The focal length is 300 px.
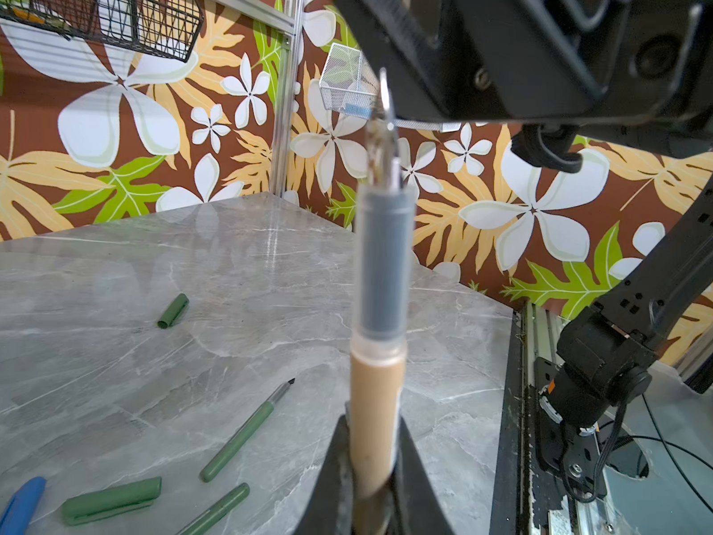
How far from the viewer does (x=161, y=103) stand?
56.1cm

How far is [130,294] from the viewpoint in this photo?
423 millimetres

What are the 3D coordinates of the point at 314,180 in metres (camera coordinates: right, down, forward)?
(-0.114, -0.228, 0.847)

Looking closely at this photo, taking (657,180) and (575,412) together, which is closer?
(575,412)

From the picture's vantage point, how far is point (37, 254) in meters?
0.45

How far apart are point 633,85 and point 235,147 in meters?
0.79

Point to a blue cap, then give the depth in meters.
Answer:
(18, 507), 0.219 meters

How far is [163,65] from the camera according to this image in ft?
1.77

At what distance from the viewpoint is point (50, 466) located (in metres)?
0.25

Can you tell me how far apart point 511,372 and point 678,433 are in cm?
24.6

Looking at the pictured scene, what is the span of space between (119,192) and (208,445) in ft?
1.60

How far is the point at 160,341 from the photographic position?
369mm

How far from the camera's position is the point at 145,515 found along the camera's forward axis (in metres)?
0.24

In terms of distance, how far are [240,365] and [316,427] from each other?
4.54 inches

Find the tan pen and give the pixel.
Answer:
[378, 384]

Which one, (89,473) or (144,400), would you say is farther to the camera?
(144,400)

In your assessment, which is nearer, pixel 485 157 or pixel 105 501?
pixel 105 501

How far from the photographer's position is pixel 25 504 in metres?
0.22

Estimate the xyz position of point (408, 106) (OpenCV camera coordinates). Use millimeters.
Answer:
(17, -47, 93)
